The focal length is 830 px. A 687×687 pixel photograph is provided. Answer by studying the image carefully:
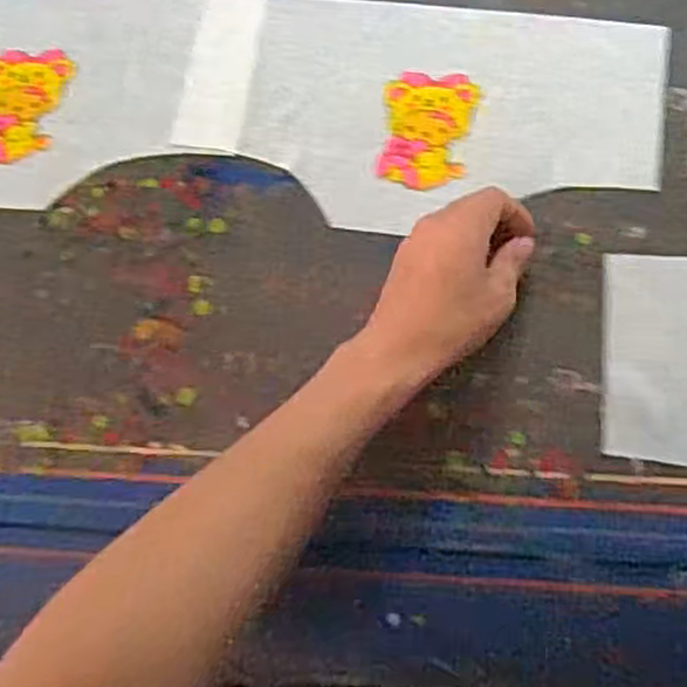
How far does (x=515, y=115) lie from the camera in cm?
55.8

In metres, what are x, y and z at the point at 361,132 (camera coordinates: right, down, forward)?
(0.012, -0.150, 0.586)

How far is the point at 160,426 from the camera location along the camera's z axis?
586 millimetres

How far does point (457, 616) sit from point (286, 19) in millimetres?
421

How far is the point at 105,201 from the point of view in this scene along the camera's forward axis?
618mm

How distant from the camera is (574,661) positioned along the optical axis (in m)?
0.533

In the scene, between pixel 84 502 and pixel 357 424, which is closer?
pixel 357 424

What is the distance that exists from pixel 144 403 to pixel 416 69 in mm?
290

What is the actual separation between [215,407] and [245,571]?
16.4cm

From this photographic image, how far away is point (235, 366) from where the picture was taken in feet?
1.899

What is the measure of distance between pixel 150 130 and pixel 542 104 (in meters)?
0.283

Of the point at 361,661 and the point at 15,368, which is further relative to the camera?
the point at 15,368

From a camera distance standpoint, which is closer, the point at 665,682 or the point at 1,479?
the point at 665,682

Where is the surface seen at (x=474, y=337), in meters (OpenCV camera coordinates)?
(0.074, -0.004, 0.471)

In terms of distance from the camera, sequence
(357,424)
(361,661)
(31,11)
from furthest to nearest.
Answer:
1. (31,11)
2. (361,661)
3. (357,424)

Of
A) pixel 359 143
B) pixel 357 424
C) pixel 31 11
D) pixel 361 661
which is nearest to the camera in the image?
pixel 357 424

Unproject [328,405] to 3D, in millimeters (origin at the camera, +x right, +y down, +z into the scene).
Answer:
(-6, 30, 458)

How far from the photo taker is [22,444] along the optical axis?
1.967 feet

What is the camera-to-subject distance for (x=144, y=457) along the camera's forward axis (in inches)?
23.27

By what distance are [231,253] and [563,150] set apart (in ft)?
0.783

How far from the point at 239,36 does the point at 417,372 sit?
305 millimetres

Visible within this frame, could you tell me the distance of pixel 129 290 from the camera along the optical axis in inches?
23.83

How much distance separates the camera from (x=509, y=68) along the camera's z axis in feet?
1.853
